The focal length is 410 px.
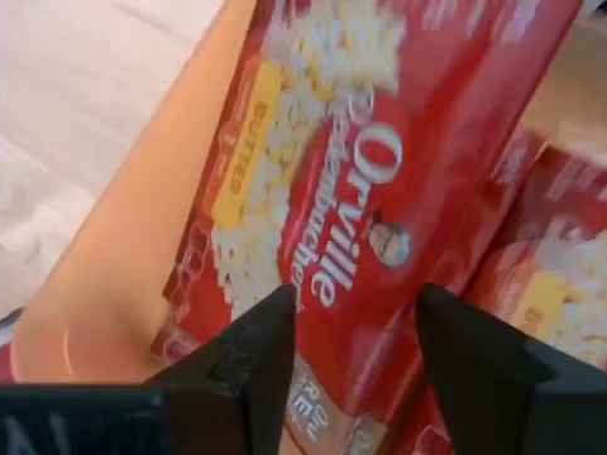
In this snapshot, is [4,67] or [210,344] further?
[4,67]

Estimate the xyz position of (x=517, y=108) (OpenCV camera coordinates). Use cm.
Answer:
(4.7, -2.6, 8.9)

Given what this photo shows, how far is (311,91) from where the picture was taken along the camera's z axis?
0.377 ft

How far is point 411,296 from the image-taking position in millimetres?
104

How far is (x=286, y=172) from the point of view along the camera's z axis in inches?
4.85

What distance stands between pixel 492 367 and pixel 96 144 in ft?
0.678

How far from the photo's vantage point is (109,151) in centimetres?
20.7

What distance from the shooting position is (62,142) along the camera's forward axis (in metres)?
0.212

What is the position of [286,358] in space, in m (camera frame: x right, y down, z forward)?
(-0.004, 0.028, 0.088)

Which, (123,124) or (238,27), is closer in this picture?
(238,27)

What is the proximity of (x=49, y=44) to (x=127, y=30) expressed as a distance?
45mm

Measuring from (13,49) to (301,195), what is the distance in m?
0.213

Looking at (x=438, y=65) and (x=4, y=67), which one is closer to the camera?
(x=438, y=65)

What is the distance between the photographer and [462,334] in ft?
0.252

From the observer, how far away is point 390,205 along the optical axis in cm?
10.4

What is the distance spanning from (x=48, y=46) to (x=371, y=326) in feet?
0.760

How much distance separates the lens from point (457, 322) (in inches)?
3.17

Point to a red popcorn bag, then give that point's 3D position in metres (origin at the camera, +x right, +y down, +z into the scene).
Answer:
[376,190], at (0.019, -0.010, 0.106)
